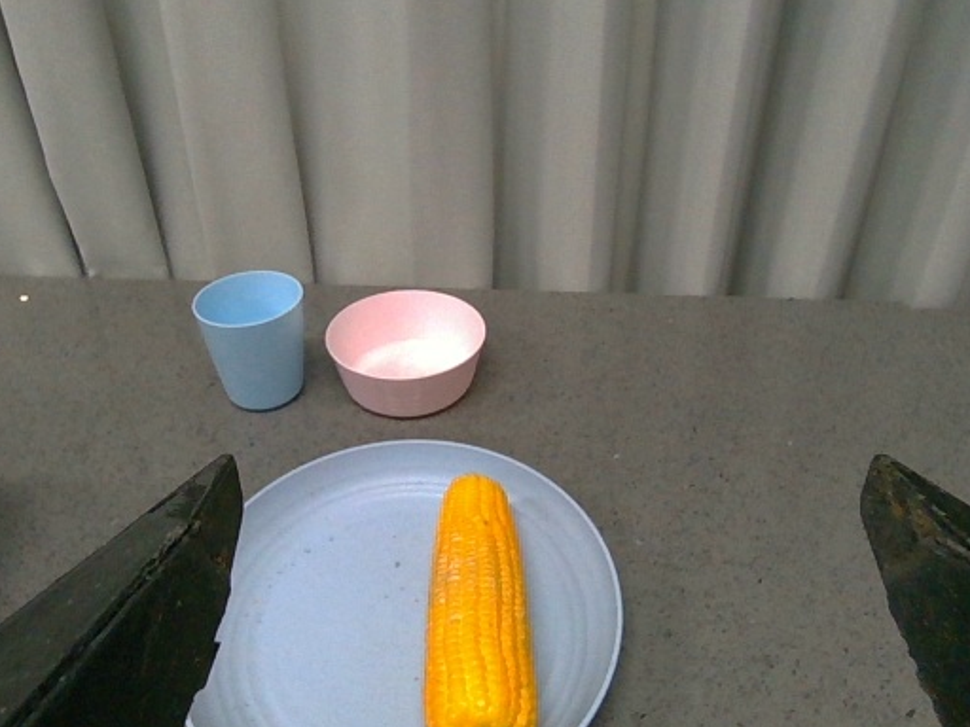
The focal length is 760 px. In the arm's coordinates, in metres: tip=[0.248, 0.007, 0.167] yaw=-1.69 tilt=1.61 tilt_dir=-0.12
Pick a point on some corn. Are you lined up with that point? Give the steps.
Corn: pixel (480, 678)
Spot straight below the gripper: below the picture
Gap right in the picture ≈ -0.012 m
Gap up in the picture ≈ 0.132 m
Picture right, in the arm's axes = (cos(yaw), sin(yaw)) = (cos(-1.69), sin(-1.69)) = (-0.119, -0.993)
Picture up, in the arm's axes = (-sin(yaw), cos(yaw)) = (0.993, -0.119)
Move = gap right × picture right + gap up × picture up = -0.012 × (-0.119, -0.993) + 0.132 × (0.993, -0.119) = (0.133, -0.004) m
New position = tip + move = (0.248, 0.007) + (0.133, -0.004) = (0.381, 0.003) m
Distance to move = √(0.133² + (-0.004)²) = 0.133 m
Lined up (within 0.02 m)? 0.133 ≥ 0.02, so no
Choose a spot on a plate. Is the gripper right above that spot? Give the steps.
Plate: pixel (324, 625)
Spot straight below the gripper: below the picture
Gap right in the picture ≈ -0.093 m
Gap up in the picture ≈ 0.191 m
Picture right, in the arm's axes = (cos(yaw), sin(yaw)) = (cos(-1.69), sin(-1.69)) = (-0.119, -0.993)
Picture up, in the arm's axes = (-sin(yaw), cos(yaw)) = (0.993, -0.119)
Move = gap right × picture right + gap up × picture up = -0.093 × (-0.119, -0.993) + 0.191 × (0.993, -0.119) = (0.201, 0.070) m
New position = tip + move = (0.248, 0.007) + (0.201, 0.070) = (0.449, 0.077) m
Distance to move = √(0.201² + 0.070²) = 0.213 m
Lined up (within 0.02 m)? 0.213 ≥ 0.02, so no
